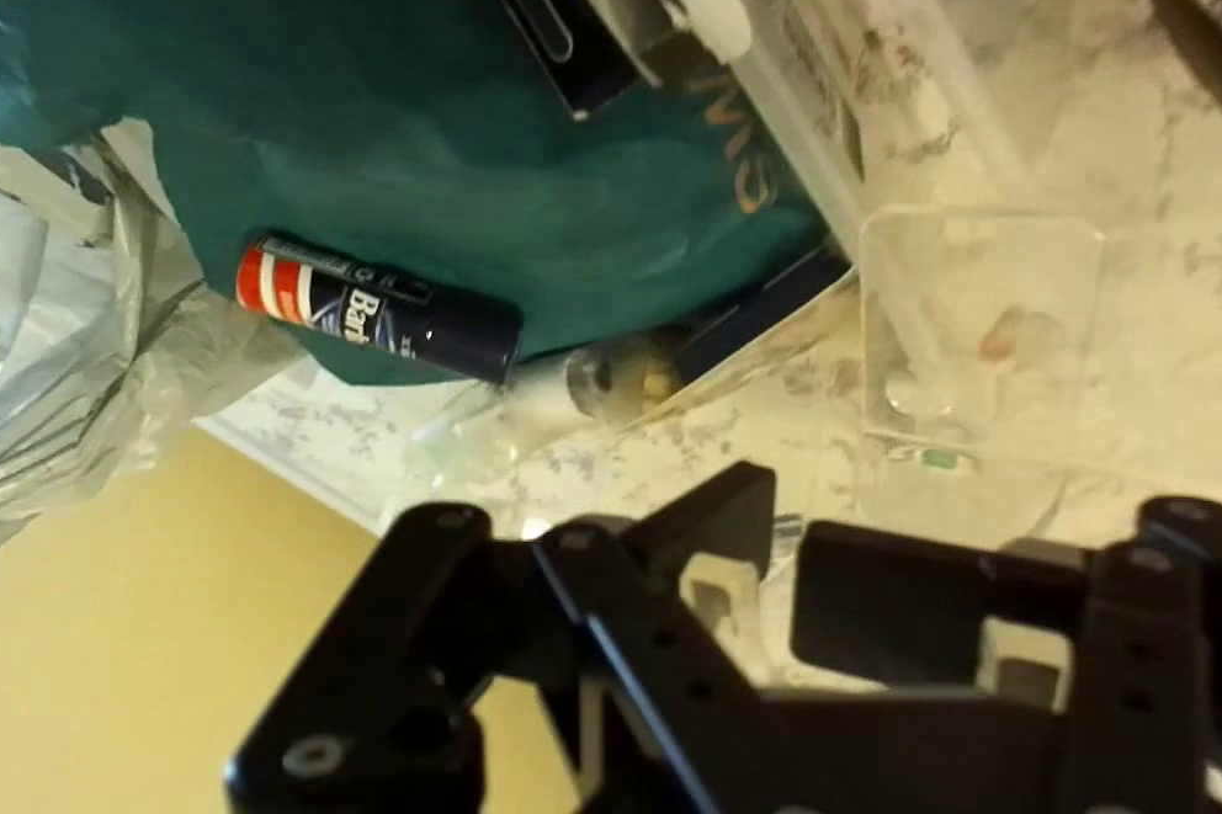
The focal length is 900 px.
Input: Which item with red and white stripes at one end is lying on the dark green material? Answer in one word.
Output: Can
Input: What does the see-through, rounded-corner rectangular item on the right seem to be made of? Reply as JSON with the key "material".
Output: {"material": "plastic"}
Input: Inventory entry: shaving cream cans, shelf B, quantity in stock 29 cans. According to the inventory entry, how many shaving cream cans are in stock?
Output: There are 29 cans in stock.
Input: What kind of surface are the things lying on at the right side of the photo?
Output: A pale, floral-patterned surface
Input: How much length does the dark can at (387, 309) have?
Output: 126mm
